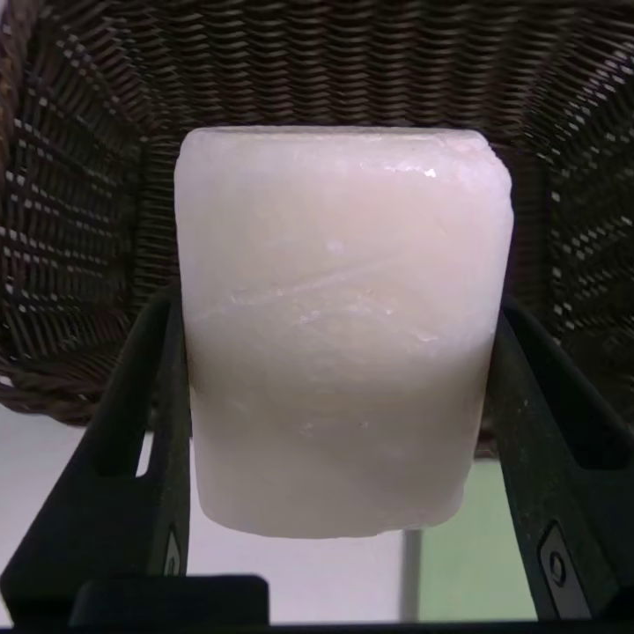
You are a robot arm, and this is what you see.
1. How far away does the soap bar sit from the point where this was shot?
About 11 cm from the camera.
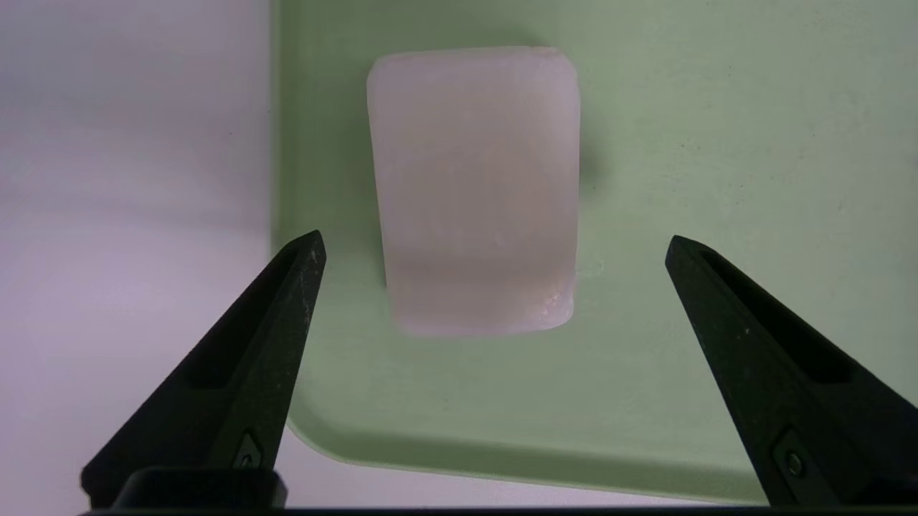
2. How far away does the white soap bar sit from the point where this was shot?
About 13 cm from the camera.
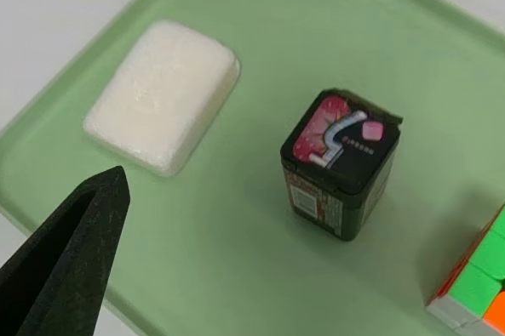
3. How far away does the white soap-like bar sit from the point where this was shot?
About 32 cm from the camera.
